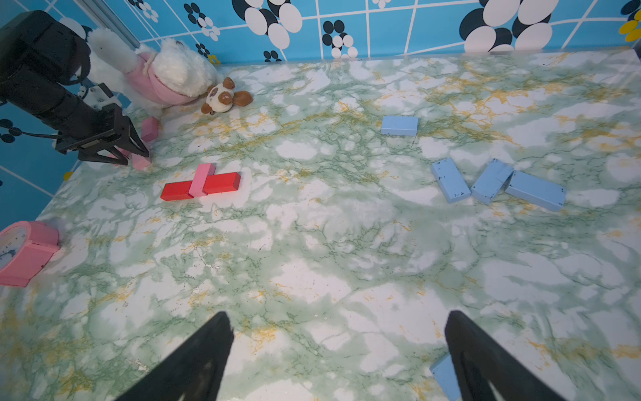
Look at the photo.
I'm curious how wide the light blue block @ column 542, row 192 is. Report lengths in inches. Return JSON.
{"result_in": 1.3}
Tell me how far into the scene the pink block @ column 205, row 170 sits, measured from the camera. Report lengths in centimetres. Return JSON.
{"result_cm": 42.3}
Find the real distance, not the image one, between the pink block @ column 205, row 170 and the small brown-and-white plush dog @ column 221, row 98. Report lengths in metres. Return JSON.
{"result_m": 0.166}
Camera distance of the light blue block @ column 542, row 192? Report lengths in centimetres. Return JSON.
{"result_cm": 29.1}
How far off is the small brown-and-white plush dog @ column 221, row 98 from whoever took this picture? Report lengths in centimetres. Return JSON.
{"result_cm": 48.6}
